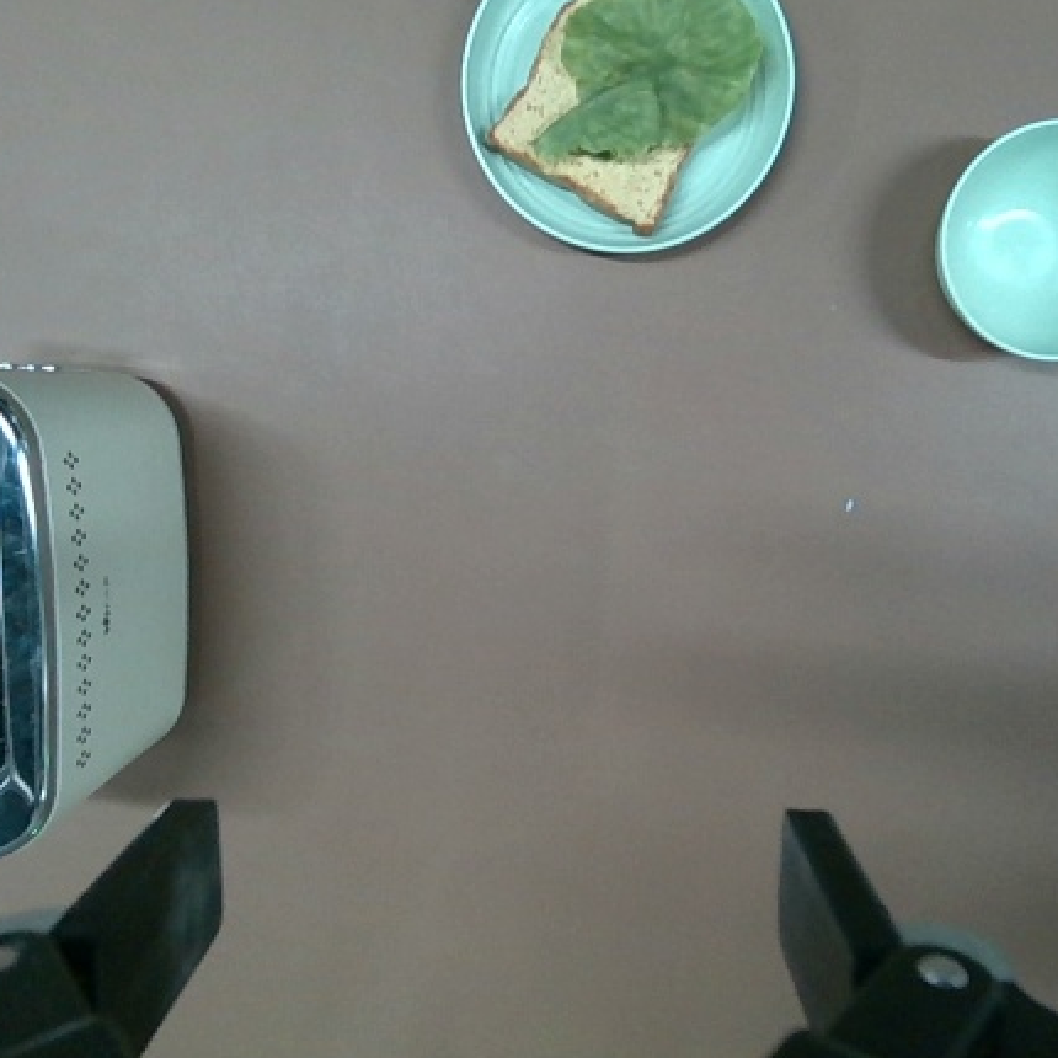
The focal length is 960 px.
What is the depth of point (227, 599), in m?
0.637
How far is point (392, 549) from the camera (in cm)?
62.8
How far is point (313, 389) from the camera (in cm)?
62.0
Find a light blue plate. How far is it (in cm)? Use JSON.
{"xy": [727, 168], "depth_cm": 58.8}
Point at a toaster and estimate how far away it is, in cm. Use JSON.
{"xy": [15, 490], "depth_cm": 46.1}
